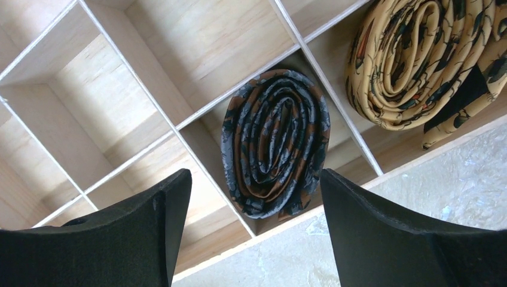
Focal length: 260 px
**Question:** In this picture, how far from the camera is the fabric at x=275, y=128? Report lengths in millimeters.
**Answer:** Around 183 mm

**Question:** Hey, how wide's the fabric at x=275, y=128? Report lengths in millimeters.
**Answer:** Around 71 mm

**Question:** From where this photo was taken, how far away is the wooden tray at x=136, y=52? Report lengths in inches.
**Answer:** Around 7.9 in

